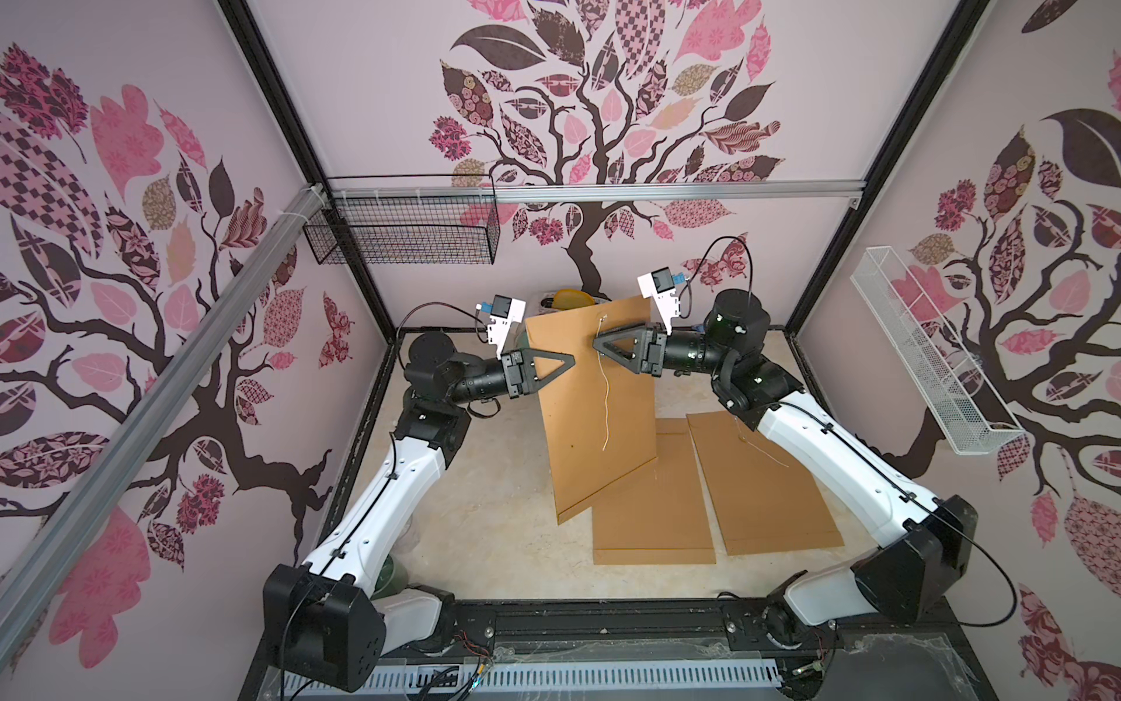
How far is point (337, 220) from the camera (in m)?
0.95
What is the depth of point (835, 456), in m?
0.47
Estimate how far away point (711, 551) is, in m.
0.84
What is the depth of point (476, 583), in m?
0.81
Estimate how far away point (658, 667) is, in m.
0.72
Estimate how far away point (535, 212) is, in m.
1.00
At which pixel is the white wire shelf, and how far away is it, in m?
(901, 311), 0.872 m
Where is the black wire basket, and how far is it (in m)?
(383, 232), 1.224 m
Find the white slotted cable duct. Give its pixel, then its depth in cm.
(634, 674), 71.3 cm
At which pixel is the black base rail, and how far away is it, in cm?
(884, 649), 73.7 cm
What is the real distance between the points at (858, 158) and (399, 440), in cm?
105.9
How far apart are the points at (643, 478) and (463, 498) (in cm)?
39.5
